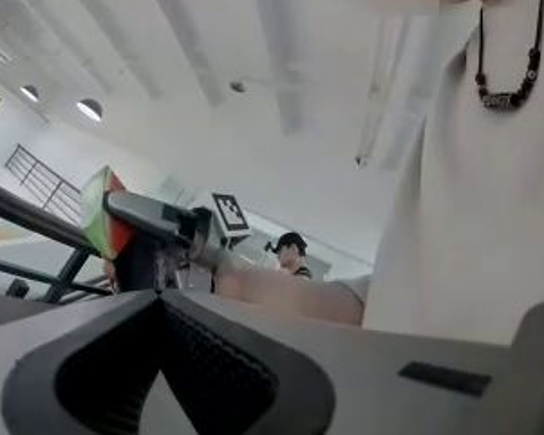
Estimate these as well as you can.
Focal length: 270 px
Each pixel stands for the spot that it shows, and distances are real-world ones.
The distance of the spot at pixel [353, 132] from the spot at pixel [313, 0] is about 80.2 inches.
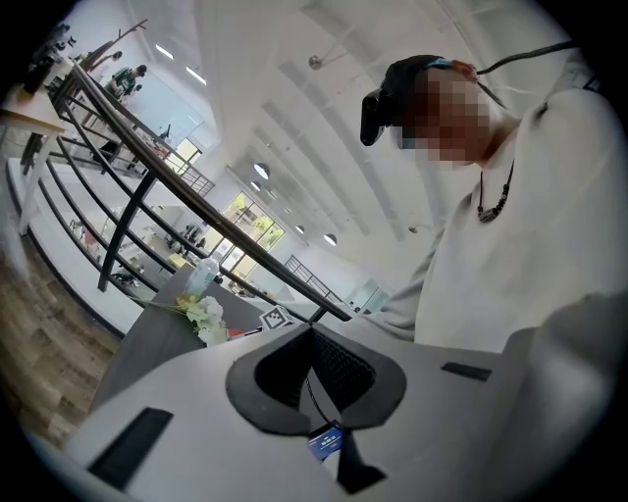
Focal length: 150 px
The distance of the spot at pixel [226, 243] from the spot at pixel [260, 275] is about 102.0 inches.
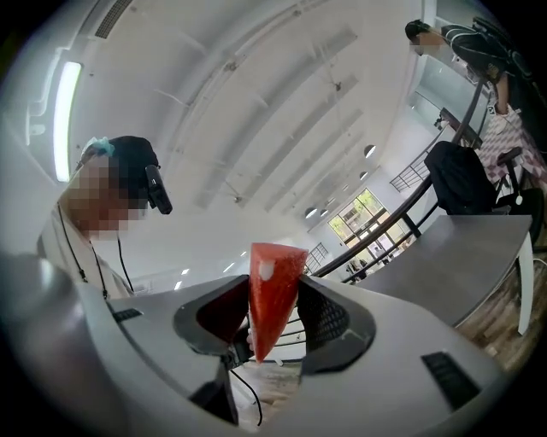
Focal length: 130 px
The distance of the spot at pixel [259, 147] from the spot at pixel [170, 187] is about 85.5 inches.
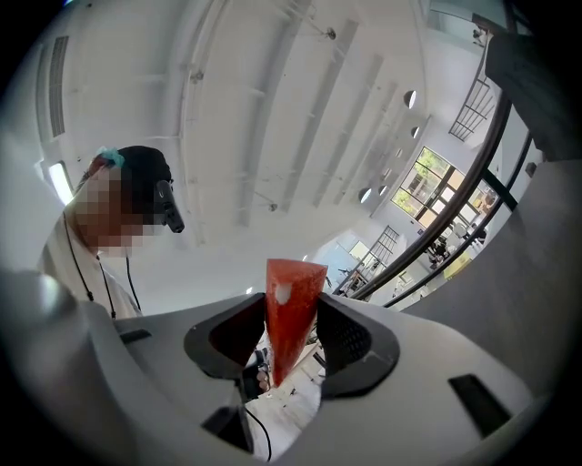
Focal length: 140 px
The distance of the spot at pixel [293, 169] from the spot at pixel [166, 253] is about 140.1 inches.
